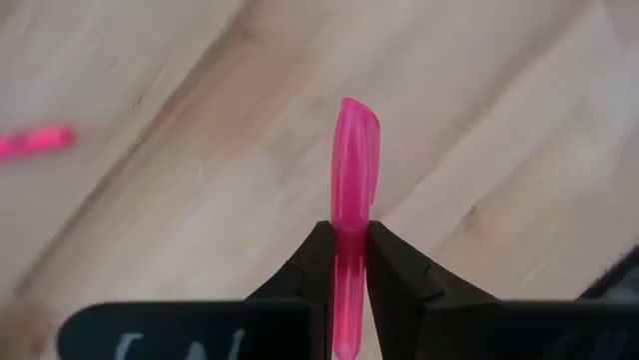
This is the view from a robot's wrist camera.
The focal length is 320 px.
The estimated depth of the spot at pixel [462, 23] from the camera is 17.3 cm.
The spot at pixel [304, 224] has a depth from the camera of 19.4 cm.
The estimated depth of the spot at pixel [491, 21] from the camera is 17.6 cm.
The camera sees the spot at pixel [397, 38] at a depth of 16.9 cm.
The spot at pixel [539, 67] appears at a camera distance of 19.2 cm.
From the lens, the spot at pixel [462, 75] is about 18.3 cm away.
